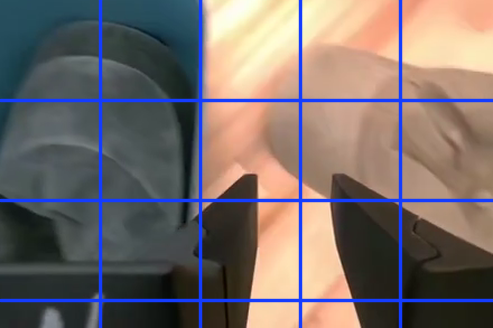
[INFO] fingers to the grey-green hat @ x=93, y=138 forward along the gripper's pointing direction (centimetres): 13
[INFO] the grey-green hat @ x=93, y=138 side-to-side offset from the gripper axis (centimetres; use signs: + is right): -12
